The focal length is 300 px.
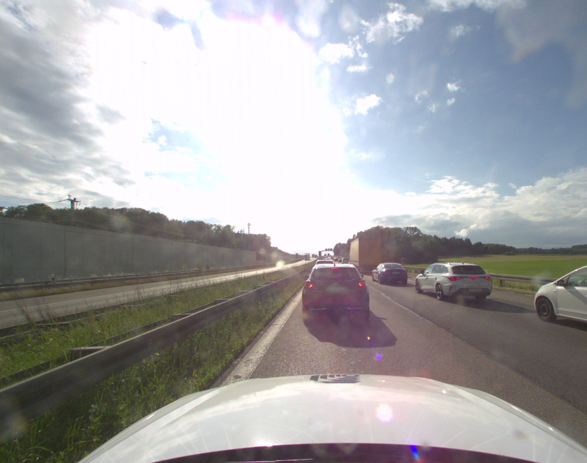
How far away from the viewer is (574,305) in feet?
18.9

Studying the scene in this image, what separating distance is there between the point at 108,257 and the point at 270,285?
3298 centimetres

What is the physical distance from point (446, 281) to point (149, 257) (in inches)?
1712

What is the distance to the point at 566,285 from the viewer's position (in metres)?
6.05

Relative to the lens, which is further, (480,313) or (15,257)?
(15,257)

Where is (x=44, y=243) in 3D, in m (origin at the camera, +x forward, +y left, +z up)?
(30.00, 21.69, -1.19)

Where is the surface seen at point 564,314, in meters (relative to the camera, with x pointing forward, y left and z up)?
(6.03, -6.13, -1.84)

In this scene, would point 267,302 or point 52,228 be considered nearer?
point 267,302

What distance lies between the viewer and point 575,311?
572cm

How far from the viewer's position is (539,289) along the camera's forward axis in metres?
6.84

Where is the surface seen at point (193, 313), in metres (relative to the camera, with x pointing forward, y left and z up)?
(5.24, 1.63, -1.36)

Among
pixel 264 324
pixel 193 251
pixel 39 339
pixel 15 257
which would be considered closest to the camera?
pixel 39 339

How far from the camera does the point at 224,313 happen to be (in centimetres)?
638

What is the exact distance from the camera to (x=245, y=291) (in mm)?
9016

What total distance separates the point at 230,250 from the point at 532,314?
77.4 metres

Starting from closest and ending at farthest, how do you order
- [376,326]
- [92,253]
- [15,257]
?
1. [376,326]
2. [15,257]
3. [92,253]

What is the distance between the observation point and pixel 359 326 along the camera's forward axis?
22.6ft

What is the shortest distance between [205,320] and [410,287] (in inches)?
532

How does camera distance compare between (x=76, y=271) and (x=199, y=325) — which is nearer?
(x=199, y=325)

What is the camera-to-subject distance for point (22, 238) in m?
28.1

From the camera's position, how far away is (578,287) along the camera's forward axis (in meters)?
5.73

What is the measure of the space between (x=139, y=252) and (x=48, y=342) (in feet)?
137

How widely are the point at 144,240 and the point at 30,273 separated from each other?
654 inches
